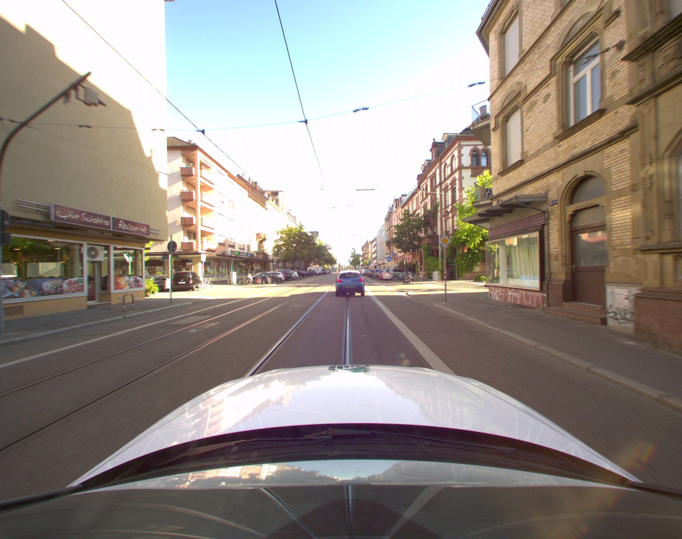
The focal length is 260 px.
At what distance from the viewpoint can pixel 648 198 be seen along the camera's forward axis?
4.71 m

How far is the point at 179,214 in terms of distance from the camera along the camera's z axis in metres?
28.9

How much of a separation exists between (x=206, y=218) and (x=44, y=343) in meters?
29.2

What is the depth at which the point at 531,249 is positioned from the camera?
10.0m

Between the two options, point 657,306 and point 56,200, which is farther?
point 56,200

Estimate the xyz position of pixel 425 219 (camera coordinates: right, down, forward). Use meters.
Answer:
(11.87, -7.12, 38.19)

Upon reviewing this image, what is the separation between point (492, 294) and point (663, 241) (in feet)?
24.3

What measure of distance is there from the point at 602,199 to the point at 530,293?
3.67m

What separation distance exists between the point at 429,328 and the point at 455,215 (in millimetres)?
27404

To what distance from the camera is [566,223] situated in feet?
25.9

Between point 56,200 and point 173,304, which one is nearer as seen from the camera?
point 56,200

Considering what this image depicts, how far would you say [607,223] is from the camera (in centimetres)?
658

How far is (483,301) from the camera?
36.0 feet

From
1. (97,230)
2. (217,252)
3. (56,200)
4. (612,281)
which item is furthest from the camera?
(217,252)

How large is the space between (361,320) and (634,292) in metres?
5.87

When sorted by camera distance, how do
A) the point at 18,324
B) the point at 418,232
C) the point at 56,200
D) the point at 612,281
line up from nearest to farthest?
the point at 612,281 → the point at 18,324 → the point at 56,200 → the point at 418,232

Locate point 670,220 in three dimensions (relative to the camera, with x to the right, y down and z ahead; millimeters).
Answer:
(5718, -818, 4495)

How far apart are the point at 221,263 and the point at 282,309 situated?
96.7 feet

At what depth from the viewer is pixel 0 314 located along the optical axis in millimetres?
8226

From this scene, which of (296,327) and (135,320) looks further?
(135,320)

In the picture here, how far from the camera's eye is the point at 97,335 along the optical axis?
668 cm

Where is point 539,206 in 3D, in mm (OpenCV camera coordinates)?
(6698, -2104, 8839)

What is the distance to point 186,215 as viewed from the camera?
30129 millimetres
